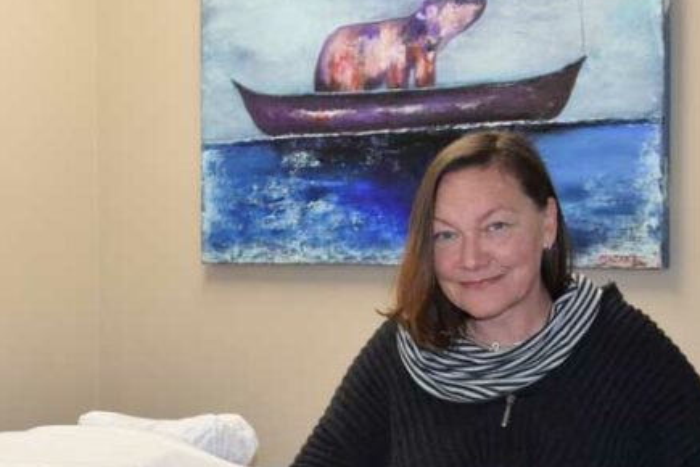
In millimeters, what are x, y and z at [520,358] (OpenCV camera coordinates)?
(247, 184, 1853)

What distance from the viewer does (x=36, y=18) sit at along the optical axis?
3457 mm

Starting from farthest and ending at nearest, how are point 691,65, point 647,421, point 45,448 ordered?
1. point 691,65
2. point 45,448
3. point 647,421

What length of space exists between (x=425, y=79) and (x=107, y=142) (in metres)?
1.05

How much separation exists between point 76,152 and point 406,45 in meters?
1.06

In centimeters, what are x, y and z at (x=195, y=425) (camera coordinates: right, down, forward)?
(-32, 40, 255)

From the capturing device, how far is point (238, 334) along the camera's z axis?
3.40 metres

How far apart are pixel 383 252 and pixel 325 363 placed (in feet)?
1.18

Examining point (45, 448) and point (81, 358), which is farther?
point (81, 358)

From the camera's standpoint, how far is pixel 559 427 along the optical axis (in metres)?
1.84

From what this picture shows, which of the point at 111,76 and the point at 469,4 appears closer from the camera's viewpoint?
the point at 469,4

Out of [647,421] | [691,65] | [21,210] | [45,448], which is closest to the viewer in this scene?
[647,421]

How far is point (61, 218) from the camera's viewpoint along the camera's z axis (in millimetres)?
3528

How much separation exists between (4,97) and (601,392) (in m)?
2.07

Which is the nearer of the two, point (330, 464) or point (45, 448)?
point (330, 464)

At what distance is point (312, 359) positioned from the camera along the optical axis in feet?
10.8

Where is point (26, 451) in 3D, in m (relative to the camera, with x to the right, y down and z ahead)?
(-0.61, 0.41, 2.28)

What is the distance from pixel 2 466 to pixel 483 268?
945 mm

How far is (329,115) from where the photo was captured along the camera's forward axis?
126 inches

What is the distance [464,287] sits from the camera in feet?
6.21

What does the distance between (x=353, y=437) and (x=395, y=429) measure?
2.7 inches

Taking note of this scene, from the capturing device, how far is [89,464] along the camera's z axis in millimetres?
2146

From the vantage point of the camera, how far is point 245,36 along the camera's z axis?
336 centimetres
